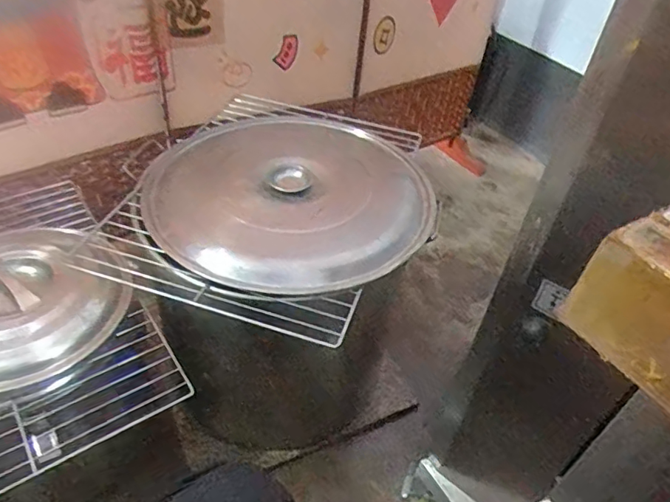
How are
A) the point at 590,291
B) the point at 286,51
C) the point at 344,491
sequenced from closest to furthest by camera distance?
the point at 590,291 < the point at 344,491 < the point at 286,51

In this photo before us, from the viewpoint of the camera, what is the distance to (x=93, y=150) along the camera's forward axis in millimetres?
1168

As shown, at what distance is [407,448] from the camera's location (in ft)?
3.501

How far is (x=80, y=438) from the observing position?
655 millimetres

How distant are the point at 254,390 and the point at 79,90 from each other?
2.067 ft

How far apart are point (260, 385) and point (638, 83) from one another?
833 mm

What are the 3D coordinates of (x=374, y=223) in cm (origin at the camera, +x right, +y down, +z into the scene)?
(6.2, -4.3, 82.4)

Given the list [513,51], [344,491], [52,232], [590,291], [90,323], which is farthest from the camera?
[513,51]

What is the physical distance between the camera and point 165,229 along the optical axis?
883 mm

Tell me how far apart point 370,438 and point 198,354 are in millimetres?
394

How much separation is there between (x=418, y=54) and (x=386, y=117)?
0.192 meters

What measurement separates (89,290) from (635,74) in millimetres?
740

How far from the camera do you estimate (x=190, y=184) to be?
87.1 cm

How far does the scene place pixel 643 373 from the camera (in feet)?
0.636

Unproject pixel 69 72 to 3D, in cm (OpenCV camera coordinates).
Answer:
(-41.2, -27.7, 82.3)

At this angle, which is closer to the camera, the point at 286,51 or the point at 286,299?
the point at 286,299

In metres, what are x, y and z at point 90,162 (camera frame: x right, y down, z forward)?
(-0.552, -0.199, 1.197)

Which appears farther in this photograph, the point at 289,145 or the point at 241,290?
the point at 289,145

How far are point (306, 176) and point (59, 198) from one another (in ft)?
1.618

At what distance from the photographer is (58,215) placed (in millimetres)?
1030

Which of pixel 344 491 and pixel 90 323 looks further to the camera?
pixel 344 491

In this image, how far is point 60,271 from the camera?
0.779 metres

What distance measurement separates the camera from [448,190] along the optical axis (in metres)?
1.708
